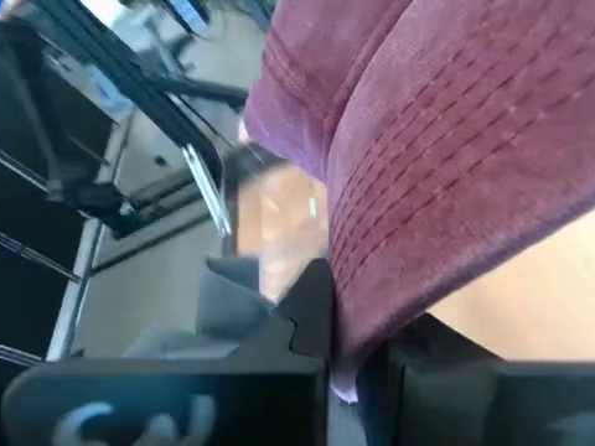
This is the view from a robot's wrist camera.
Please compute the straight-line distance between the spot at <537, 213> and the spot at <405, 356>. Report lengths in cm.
3.0 centimeters
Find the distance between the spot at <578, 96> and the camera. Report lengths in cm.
6.0 centimeters
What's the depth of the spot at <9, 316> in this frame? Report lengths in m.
2.123 meters
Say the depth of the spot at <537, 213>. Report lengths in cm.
6.1 centimeters
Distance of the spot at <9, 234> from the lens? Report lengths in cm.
229.6 centimeters
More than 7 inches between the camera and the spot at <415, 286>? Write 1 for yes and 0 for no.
0
